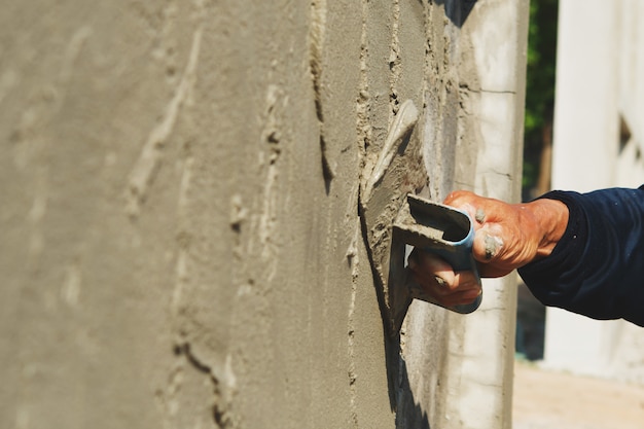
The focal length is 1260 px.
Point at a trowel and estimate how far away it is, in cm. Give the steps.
Position in the image: (409, 223)
Edge pixels: (399, 106), (399, 330)
Apparent span = 330 - 106 = 224 px
Actual span ≈ 21.2 cm
Distance = focal length * actual span / apparent span = 1260 * 21.2 / 224 = 119.2 cm
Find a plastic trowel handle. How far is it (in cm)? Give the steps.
Position in the image: (437, 241)
Edge pixels: (415, 195), (471, 312)
Apparent span = sqrt((471 - 415)^2 + (312 - 195)^2) = 130 px
Actual span ≈ 12.2 cm
Distance = focal length * actual span / apparent span = 1260 * 12.2 / 130 = 118.2 cm
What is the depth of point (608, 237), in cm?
133.5
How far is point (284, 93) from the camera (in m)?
0.944
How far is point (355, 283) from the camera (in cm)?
112.2
